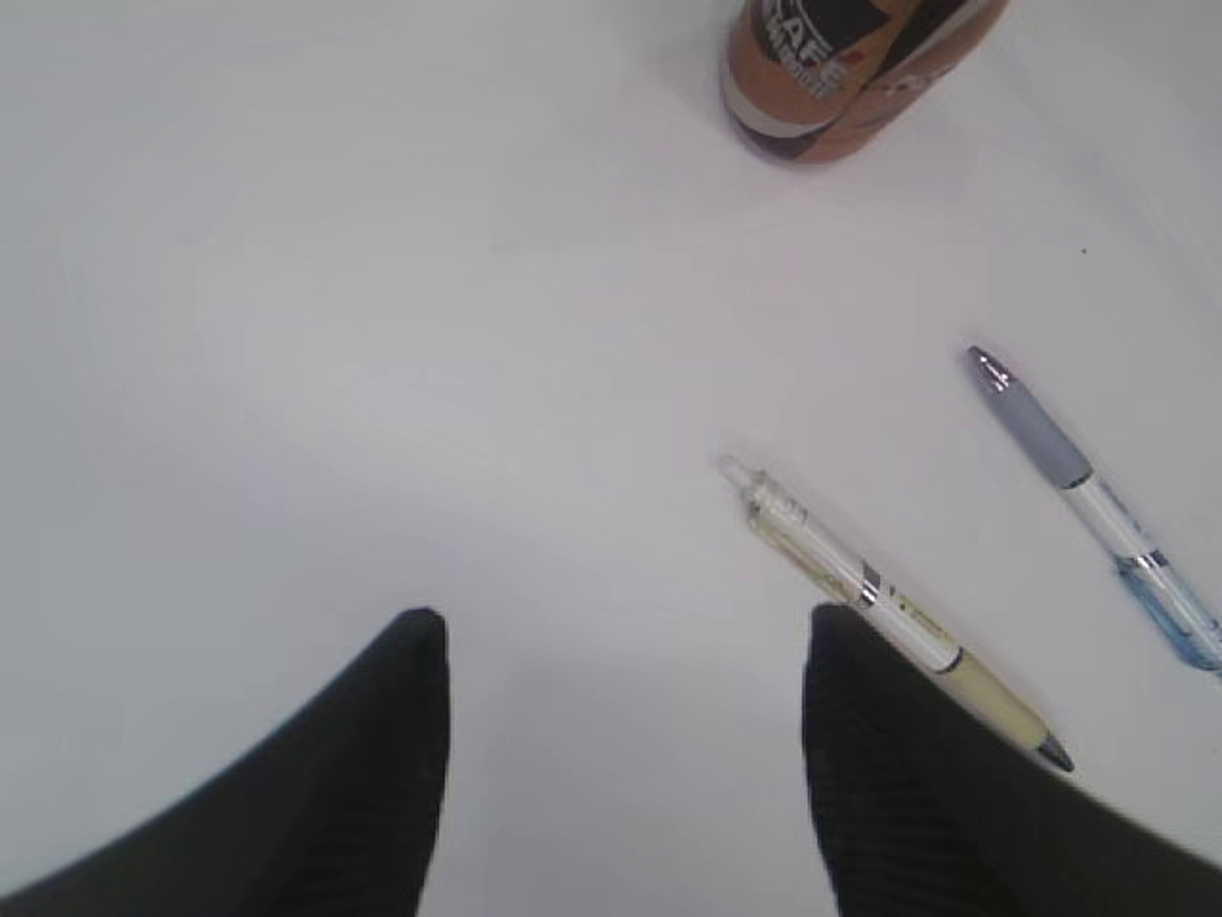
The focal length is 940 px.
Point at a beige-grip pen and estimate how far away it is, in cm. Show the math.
Position in the image: (778, 516)
Endpoints: (720, 466), (1065, 770)
Span in pixels = sqrt((1065 - 720)^2 + (770 - 466)^2) = 460 px
True span: about 14.7 cm
Distance from the camera = focal length * true span / span in pixels = 940 * 14.7 / 460 = 30.0 cm
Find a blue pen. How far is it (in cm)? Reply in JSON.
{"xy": [1169, 600], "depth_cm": 30.9}
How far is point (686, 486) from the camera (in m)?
0.292
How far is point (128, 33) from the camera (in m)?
0.274
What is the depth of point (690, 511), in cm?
29.2
